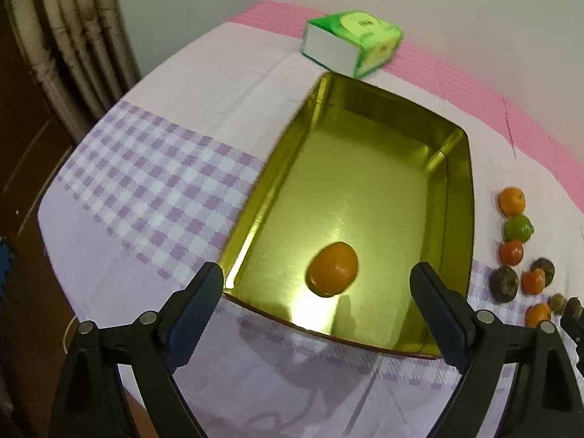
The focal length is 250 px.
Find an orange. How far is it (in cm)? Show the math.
Position in the image: (333, 274)
Edge pixels: (316, 254), (349, 287)
Span in pixels = √((349 − 316)² + (287 − 254)²) = 47 px
Actual span ≈ 3.4 cm
Distance = focal length × actual span / span in pixels = 250 × 3.4 / 47 = 18.1 cm
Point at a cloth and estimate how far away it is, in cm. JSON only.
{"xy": [155, 179], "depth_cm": 21.2}
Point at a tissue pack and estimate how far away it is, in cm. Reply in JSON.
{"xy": [353, 42], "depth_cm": 27.5}
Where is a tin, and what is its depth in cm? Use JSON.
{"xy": [458, 204], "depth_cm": 22.3}
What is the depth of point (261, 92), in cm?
28.4
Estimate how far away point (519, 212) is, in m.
0.24
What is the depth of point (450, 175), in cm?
25.8
